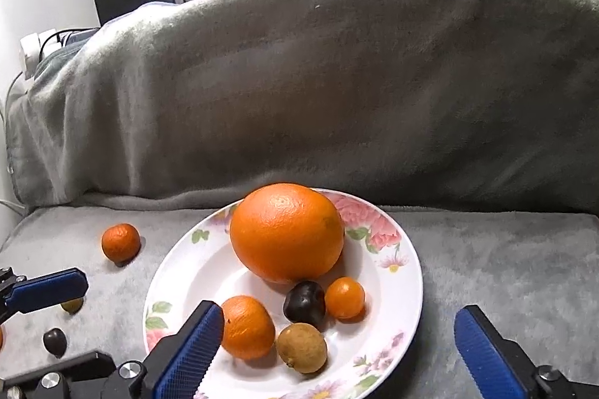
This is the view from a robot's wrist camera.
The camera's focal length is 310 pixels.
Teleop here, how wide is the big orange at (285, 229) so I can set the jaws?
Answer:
approximately 2.9 inches
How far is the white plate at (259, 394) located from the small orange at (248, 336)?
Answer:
approximately 1.3 inches
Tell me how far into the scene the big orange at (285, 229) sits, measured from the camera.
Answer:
approximately 6.9 inches
